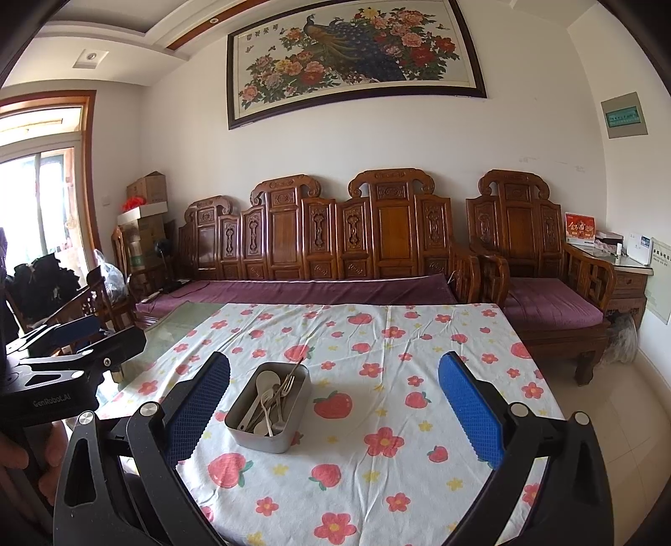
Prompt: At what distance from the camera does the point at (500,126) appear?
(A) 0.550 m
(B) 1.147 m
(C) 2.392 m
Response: B

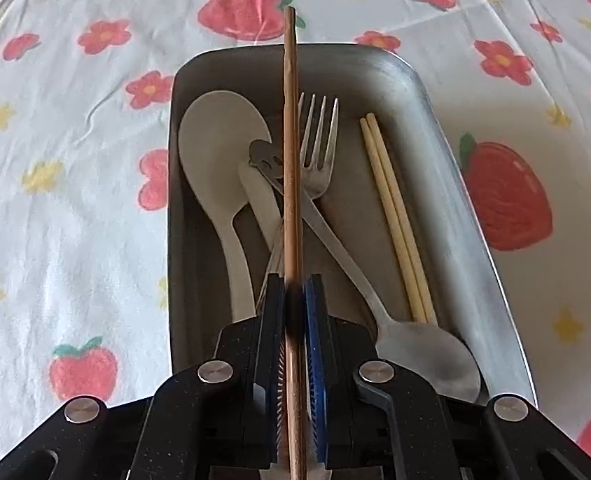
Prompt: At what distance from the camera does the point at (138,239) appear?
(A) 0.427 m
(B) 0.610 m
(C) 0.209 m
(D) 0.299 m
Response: C

